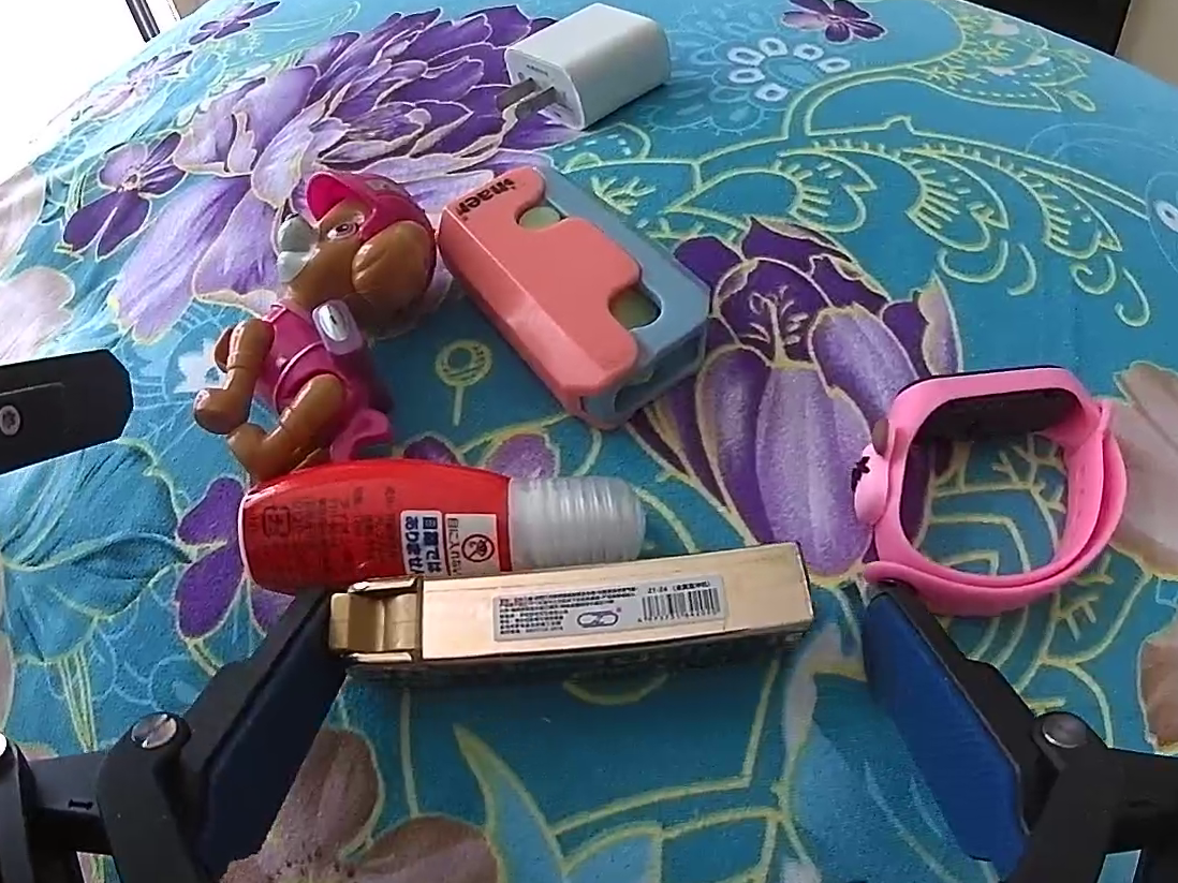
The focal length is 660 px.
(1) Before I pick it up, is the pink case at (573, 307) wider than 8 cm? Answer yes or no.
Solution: no
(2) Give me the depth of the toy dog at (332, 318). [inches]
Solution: I'd estimate 5.0 in.
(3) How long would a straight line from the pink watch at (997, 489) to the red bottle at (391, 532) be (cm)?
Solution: ~12.3 cm
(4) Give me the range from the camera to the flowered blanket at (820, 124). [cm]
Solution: About 19.2 cm from the camera.
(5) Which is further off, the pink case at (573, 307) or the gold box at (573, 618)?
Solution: The pink case is the more distant one.
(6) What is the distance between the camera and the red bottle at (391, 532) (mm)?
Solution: The depth is 109 mm.
